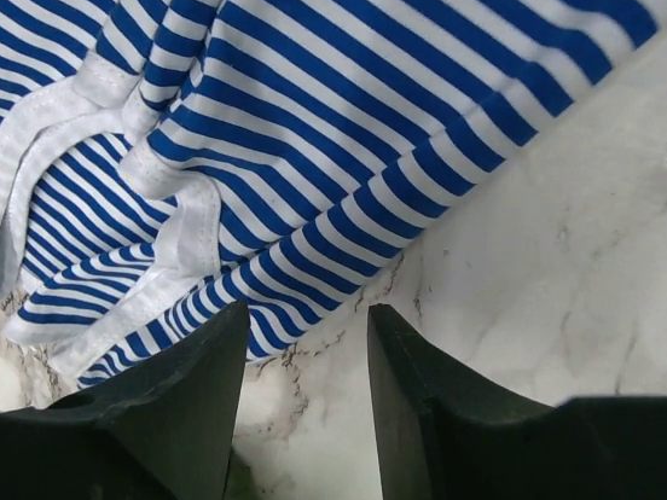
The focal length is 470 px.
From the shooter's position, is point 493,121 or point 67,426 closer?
point 67,426

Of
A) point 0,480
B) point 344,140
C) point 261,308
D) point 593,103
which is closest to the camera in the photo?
point 0,480

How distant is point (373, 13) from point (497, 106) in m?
0.040

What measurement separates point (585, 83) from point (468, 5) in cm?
3.5

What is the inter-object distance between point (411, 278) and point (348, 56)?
7.1 cm

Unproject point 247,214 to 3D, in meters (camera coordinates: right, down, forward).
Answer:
(-0.028, -0.012, 0.155)

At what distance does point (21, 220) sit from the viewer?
8.06 inches

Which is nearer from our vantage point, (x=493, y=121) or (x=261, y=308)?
(x=493, y=121)

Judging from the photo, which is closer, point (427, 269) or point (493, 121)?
point (493, 121)

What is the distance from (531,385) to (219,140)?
0.128 meters

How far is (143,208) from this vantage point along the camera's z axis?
6.86 inches

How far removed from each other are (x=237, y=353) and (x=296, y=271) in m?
0.034

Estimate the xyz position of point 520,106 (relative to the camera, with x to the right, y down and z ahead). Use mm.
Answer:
(48, -37, 122)

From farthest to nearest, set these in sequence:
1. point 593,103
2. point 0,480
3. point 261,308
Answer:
point 261,308
point 593,103
point 0,480

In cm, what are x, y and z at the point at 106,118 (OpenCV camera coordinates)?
(-8.1, -4.7, 16.7)

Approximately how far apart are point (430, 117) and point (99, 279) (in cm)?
14.4

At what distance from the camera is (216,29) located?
13.0 cm

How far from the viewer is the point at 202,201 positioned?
15.5 centimetres

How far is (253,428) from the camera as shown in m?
0.212

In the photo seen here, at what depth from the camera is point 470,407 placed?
7.1 centimetres

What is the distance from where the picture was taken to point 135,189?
154 mm

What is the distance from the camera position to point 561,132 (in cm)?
12.3

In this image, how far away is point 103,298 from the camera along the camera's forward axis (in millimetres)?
191
